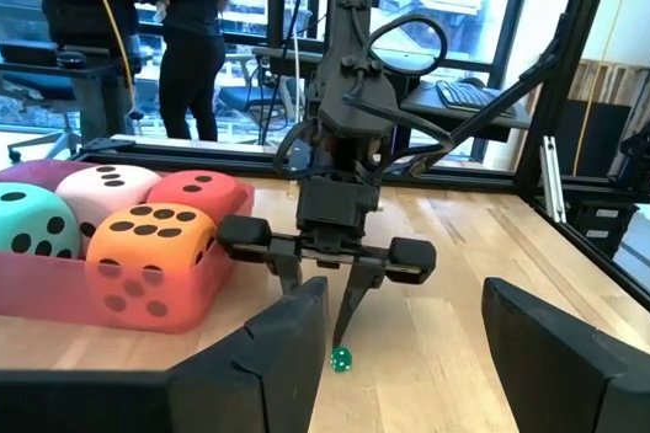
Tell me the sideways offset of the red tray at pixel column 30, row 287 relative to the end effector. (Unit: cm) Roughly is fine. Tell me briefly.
Roughly 27 cm left.
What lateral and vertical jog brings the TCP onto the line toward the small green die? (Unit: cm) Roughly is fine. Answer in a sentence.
3 cm left and 16 cm down should do it.
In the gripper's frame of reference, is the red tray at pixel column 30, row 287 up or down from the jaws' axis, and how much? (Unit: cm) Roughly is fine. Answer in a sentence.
The gripper's vertical error to the red tray at pixel column 30, row 287, expressed in its own frame, is 9 cm down.
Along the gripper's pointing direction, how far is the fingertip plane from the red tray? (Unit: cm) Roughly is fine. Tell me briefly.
17 cm.
